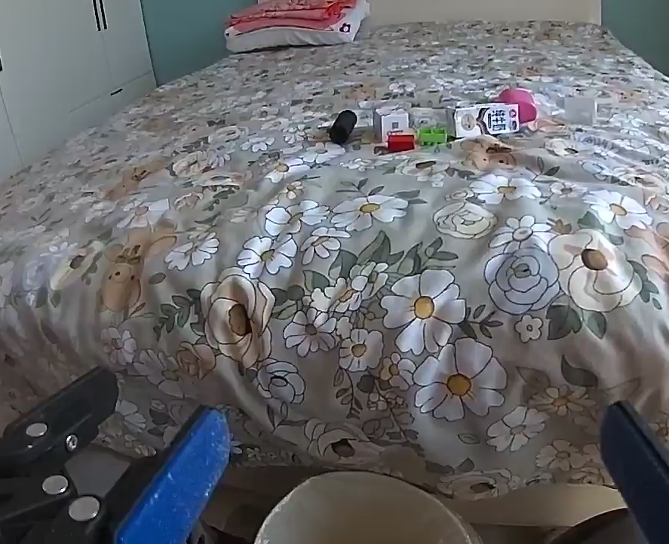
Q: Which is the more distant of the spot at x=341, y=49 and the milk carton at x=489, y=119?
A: The spot at x=341, y=49 is farther.
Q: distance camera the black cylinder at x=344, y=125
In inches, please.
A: I'd say 28.0 in.
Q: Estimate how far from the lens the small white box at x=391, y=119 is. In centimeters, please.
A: Estimated at 68.7 cm.
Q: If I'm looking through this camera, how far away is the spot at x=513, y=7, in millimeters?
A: Maybe 1881 mm.
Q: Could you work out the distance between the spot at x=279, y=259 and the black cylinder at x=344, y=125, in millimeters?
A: Estimated: 344 mm.
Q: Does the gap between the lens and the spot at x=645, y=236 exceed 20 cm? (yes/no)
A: yes
